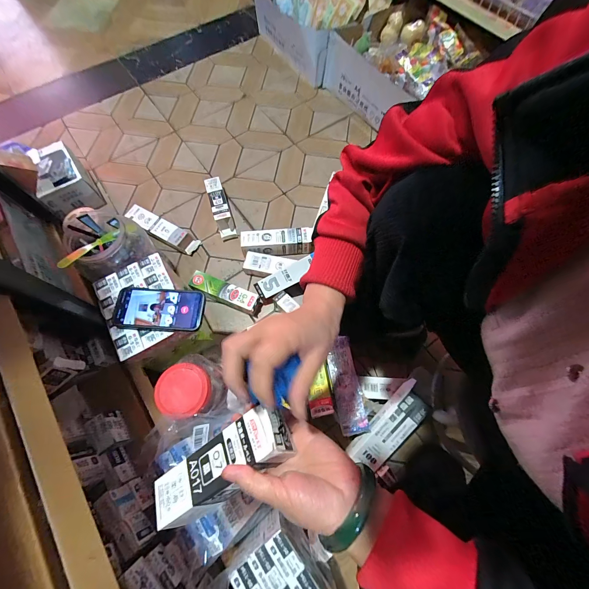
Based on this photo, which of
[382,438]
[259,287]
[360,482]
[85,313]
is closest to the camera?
[360,482]

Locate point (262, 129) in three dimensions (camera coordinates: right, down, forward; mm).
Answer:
(-107, -556, 943)

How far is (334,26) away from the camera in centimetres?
86.7

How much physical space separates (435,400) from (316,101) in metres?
1.00

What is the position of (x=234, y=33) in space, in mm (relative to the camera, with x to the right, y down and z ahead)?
(-267, -1162, 1246)

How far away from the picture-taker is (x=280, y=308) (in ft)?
2.27

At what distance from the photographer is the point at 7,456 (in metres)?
0.27

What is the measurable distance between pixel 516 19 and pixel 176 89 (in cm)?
105.9

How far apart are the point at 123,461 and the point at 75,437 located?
82 millimetres

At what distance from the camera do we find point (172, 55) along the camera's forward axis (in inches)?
42.50

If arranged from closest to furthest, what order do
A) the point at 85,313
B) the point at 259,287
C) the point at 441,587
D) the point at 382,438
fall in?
the point at 441,587, the point at 85,313, the point at 382,438, the point at 259,287

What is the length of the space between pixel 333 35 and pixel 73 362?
3.623 ft

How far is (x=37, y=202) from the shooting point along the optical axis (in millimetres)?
627

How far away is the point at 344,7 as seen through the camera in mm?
852

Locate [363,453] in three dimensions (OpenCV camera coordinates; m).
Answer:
(0.138, 0.315, 0.556)

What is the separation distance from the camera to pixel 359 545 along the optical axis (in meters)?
0.22

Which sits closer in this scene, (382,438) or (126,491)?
(126,491)

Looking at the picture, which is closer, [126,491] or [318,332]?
[318,332]

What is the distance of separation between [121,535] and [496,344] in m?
0.50

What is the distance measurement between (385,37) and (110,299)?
110.9 centimetres

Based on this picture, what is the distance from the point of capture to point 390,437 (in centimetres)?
55.8

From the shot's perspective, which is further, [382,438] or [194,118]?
[194,118]

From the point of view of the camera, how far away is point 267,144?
92.1 centimetres
